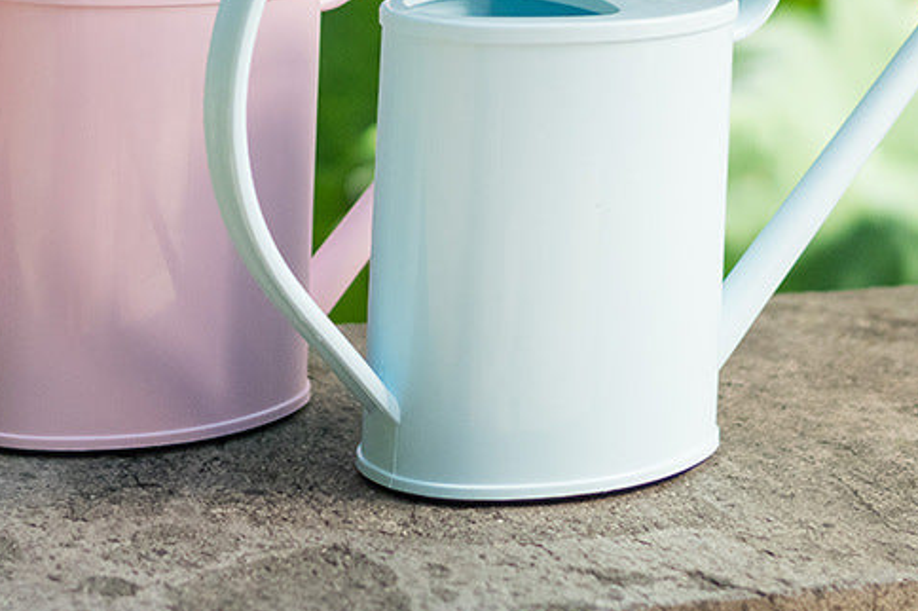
1. Guess how far the blue lid @ (562, 10) is from the lens.
A. 106.8 centimeters B. 55.4 centimeters C. 205.6 centimeters
A.
2. Please tell me the depth of the pink watering can @ (103, 152) as seen from the camera.
A. 103.7 centimeters B. 25.4 centimeters C. 209.5 centimeters D. 51.3 centimeters
A.
